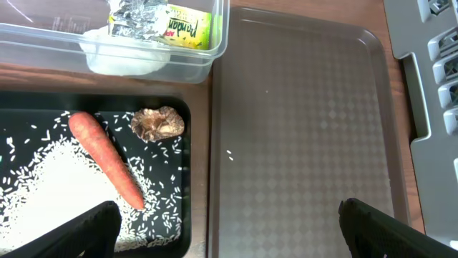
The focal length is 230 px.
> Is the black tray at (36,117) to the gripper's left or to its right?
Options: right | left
left
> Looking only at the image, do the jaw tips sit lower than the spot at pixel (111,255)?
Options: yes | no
no
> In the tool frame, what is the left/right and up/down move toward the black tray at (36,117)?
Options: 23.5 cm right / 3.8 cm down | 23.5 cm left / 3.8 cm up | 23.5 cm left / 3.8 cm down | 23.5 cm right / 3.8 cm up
23.5 cm left / 3.8 cm down
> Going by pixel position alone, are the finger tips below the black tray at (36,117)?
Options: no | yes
yes
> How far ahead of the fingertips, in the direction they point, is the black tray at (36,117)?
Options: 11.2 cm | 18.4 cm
18.4 cm
